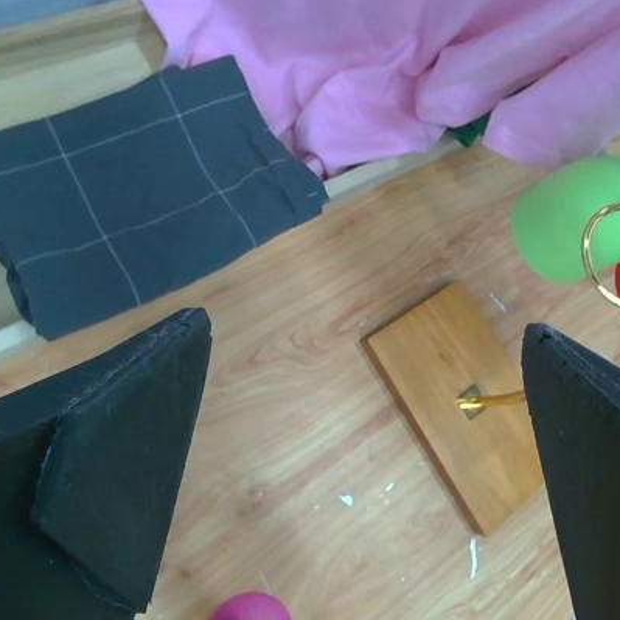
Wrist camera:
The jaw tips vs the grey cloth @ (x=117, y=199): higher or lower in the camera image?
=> The jaw tips are lower in the camera image.
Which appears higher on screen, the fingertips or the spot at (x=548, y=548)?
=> In the camera image, the fingertips appear higher than the spot at (x=548, y=548).
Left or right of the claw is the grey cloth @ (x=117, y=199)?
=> Left, as far as I can tell.
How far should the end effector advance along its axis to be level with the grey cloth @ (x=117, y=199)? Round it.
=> Around 0.26 m to go.
